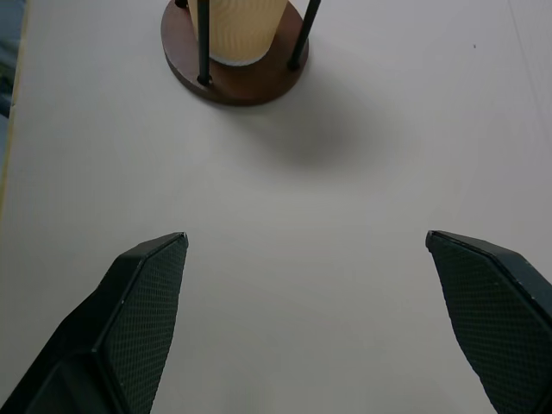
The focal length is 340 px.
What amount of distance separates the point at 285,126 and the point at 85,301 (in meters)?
0.19

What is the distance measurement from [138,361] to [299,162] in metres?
0.18

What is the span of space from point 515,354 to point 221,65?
8.53 inches

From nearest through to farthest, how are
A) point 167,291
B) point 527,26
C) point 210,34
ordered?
1. point 167,291
2. point 210,34
3. point 527,26

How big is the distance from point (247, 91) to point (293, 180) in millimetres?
66

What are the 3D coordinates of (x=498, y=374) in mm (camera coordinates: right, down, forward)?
(47, 35, 70)

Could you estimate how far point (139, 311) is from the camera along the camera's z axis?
68 mm

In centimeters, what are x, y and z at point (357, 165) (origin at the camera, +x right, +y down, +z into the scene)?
(5.8, -2.8, 23.2)

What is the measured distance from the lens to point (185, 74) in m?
0.22

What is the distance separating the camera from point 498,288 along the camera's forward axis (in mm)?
70

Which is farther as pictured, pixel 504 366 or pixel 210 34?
pixel 210 34

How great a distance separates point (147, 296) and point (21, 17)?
0.24 meters

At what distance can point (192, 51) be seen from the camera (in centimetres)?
22.7

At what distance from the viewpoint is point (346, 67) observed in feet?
0.82

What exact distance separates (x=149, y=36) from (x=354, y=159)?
0.16 meters

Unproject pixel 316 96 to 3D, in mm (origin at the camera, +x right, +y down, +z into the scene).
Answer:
(31, -78, 240)

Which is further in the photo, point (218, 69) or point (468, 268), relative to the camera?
point (218, 69)

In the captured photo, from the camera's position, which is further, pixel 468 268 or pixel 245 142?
pixel 245 142

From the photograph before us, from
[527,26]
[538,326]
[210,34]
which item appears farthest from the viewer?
[527,26]

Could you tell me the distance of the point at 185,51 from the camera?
8.91 inches

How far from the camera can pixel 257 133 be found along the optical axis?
0.23 meters

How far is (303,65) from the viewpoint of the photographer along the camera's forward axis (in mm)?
242

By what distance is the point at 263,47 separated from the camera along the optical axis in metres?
0.22
